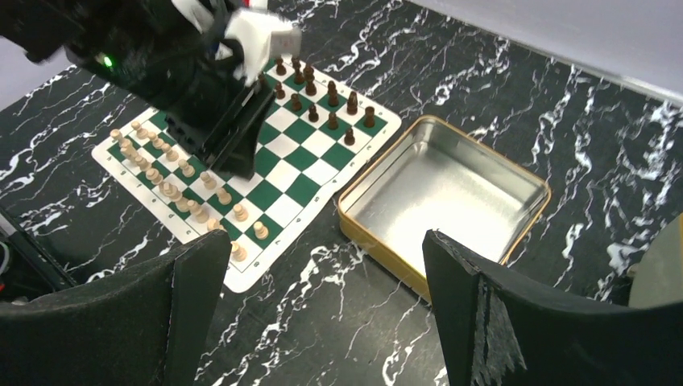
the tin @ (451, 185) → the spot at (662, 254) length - 22.1 cm
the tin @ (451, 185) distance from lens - 46.3 cm
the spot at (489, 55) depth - 58.3 cm
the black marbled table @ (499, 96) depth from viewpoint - 53.8 cm
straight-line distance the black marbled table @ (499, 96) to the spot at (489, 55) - 9.4 cm
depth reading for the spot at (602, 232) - 42.7 cm
